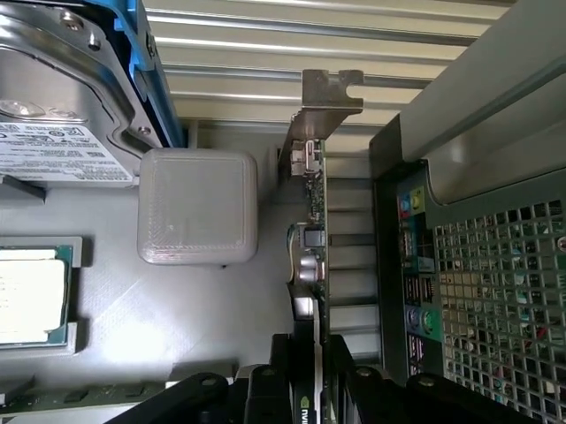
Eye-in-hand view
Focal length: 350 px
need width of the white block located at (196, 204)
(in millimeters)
The real-world width of the white block located at (196, 204) is close to 28 millimeters.
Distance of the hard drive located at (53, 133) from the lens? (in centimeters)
From the lens, the hard drive located at (53, 133) is about 12.7 centimeters away.
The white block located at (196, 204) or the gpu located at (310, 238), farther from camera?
Checking the white block located at (196, 204) against the gpu located at (310, 238), the farther from the camera turns out to be the gpu.
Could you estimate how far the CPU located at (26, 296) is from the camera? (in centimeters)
Along the camera's viewing axis, the CPU located at (26, 296) is 18.3 centimeters out.
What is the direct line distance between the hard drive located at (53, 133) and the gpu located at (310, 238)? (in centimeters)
Measured in 3D, the distance from the hard drive located at (53, 133) to the gpu located at (310, 238) is 10.3 centimeters.
